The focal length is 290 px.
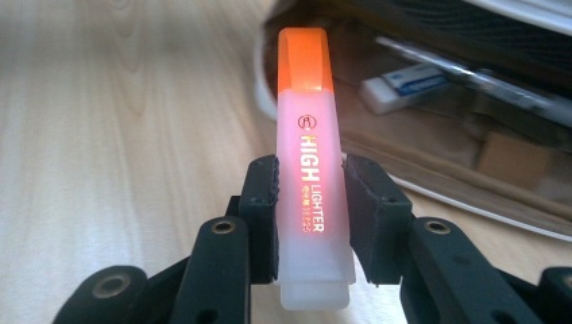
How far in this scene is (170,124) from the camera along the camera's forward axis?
17.3 cm

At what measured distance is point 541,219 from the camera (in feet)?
0.44

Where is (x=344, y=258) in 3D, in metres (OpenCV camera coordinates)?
(0.016, 0.027, 0.081)

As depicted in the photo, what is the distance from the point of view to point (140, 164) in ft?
0.53

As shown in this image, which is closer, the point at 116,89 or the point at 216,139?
the point at 216,139

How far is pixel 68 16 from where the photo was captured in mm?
233

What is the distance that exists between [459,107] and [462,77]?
17mm

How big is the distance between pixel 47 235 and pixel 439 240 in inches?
6.67

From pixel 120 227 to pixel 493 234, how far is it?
176 millimetres

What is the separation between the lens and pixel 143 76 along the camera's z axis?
0.20 metres

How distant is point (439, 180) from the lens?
148 millimetres

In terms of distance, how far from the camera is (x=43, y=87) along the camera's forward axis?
0.19m

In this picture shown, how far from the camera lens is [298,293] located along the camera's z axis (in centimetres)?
8.0

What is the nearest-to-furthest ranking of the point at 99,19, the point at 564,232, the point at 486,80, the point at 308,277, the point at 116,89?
the point at 308,277, the point at 564,232, the point at 486,80, the point at 116,89, the point at 99,19

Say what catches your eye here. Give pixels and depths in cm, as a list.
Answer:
- orange highlighter (310, 176): 9.2 cm
- white pencil case (471, 115): 16.8 cm

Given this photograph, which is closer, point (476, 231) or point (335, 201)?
point (335, 201)

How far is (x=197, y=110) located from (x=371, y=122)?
0.340ft

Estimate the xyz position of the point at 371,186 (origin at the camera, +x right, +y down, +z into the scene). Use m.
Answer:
(0.022, 0.007, 0.077)
